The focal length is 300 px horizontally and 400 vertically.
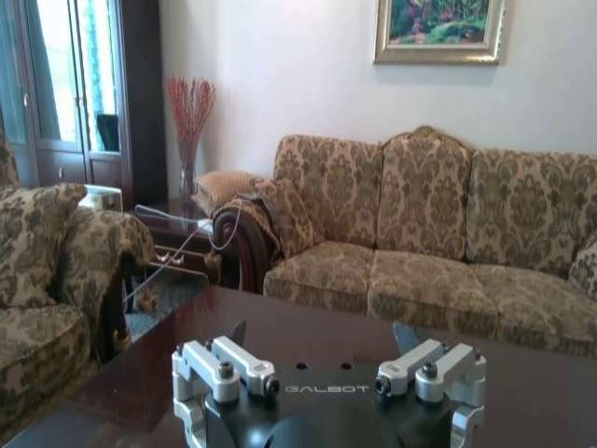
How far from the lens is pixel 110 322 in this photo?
1.282m

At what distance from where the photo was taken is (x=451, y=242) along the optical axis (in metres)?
1.893

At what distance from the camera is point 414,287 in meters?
1.445

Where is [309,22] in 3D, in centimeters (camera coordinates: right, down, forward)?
(6.1, -117.1, 230.3)

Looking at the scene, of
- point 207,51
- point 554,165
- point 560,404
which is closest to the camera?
point 560,404

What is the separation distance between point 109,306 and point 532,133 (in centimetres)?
256.0

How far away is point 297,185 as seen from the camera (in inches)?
84.29

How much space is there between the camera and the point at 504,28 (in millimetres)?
1974

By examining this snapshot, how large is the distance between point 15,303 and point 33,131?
88.05 inches

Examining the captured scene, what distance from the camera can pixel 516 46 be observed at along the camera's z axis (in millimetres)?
1969

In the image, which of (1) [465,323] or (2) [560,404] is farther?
(1) [465,323]

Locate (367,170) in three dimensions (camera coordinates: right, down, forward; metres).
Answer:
(0.449, -0.291, 2.043)

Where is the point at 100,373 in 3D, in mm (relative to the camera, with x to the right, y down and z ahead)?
(-492, 268, 735)

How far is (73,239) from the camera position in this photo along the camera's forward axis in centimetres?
124.6

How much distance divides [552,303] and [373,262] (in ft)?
2.719

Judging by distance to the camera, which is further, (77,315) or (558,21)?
(558,21)

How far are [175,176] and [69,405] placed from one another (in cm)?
234.9

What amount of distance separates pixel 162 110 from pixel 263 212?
1.597 metres

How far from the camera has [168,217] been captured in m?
2.105

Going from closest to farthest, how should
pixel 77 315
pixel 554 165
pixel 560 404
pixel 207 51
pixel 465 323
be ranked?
pixel 560 404 < pixel 77 315 < pixel 465 323 < pixel 554 165 < pixel 207 51

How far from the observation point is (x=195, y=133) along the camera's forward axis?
2.526m

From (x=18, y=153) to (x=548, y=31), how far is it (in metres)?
4.262

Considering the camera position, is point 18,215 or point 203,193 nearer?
point 18,215
